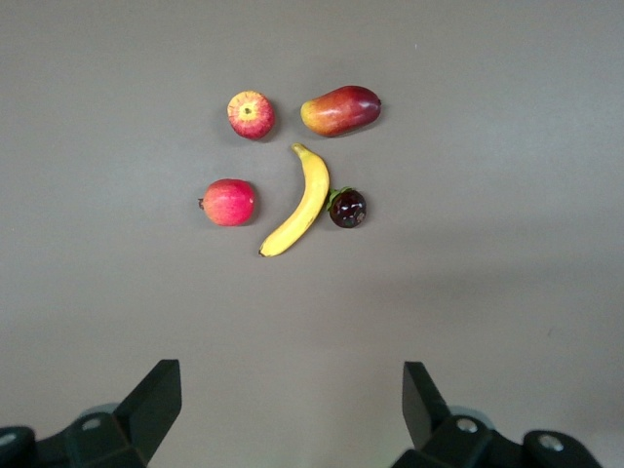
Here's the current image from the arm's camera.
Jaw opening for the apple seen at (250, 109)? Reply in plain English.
The real width of the apple seen at (250, 109) is roughly 0.066 m.
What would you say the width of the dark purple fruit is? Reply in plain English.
In reality, the dark purple fruit is 0.061 m wide.
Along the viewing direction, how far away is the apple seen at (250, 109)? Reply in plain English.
The apple seen at (250, 109) appears at a camera distance of 0.561 m.
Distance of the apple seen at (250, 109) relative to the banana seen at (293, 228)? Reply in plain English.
The 3D distance between the banana seen at (293, 228) and the apple seen at (250, 109) comes to 0.192 m.
